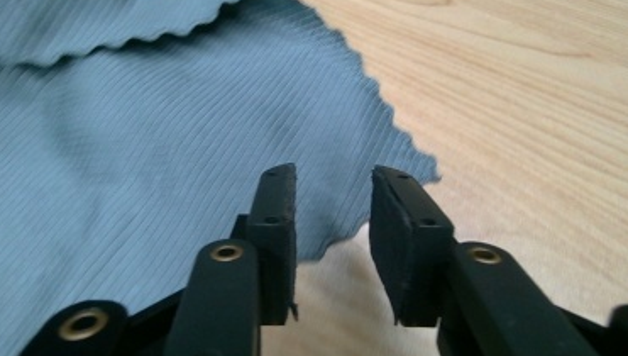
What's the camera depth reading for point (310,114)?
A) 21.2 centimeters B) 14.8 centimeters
B
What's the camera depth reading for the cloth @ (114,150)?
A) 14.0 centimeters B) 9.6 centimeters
A
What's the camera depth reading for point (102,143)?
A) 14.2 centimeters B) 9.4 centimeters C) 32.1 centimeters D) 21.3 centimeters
A
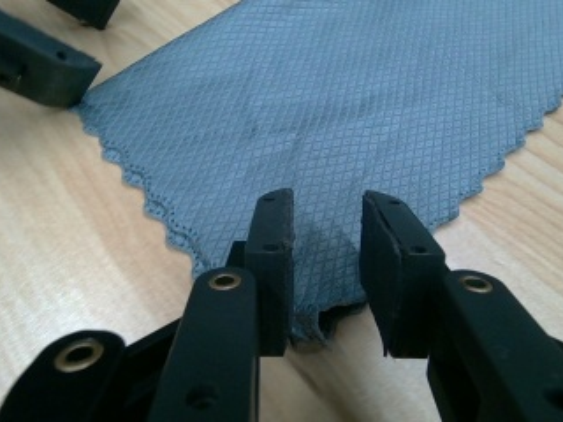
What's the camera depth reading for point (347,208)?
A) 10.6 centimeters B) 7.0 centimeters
A
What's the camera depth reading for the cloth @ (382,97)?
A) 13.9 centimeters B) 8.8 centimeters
A
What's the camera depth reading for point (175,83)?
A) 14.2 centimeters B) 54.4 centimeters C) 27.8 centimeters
A
